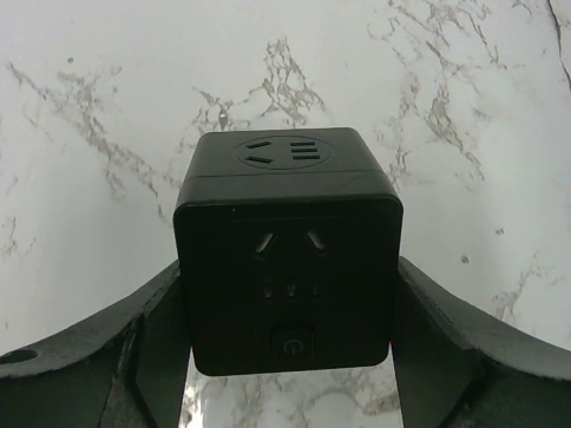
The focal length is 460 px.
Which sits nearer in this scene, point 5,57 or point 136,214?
point 136,214

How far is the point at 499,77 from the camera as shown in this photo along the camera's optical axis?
0.786 feet

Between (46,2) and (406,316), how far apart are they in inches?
10.07

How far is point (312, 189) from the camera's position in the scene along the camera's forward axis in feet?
0.389

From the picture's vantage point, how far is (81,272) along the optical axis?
214mm

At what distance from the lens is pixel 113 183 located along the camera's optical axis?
0.741ft

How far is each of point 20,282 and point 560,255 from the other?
25.1 centimetres

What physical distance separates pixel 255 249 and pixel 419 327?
4.5 centimetres

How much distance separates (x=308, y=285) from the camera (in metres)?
0.125

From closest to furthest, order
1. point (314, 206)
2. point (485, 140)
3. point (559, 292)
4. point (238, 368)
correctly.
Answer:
1. point (314, 206)
2. point (238, 368)
3. point (559, 292)
4. point (485, 140)

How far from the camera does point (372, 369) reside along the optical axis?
0.656 ft

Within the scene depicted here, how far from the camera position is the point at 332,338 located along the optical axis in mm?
133

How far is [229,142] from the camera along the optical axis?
15.4 centimetres

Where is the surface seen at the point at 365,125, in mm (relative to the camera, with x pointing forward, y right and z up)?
(232, 40, 45)

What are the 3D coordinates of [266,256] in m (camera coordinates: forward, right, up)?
(0.120, -0.005, -0.011)

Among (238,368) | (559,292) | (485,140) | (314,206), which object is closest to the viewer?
(314,206)

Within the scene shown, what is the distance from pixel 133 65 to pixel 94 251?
100 mm

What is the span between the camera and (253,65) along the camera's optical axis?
0.798 ft

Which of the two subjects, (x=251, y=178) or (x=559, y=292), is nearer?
(x=251, y=178)

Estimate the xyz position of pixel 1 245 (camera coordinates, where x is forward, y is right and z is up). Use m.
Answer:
(0.218, -0.132, -0.015)

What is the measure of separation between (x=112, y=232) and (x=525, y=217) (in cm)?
19.6

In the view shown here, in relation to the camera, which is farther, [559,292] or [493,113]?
[493,113]

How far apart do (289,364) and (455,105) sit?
0.165m
